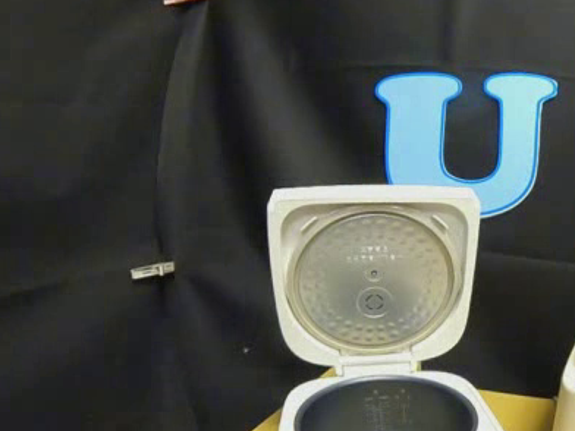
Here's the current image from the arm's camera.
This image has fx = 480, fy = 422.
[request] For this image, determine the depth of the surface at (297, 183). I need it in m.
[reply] 0.937 m
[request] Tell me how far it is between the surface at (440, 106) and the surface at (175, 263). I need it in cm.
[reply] 68.0 cm
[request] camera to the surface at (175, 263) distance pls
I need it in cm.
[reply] 107.5 cm
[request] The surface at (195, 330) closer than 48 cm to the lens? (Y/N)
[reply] N
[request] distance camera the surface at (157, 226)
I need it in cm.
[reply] 108.3 cm
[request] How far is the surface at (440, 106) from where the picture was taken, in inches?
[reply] 31.6 in
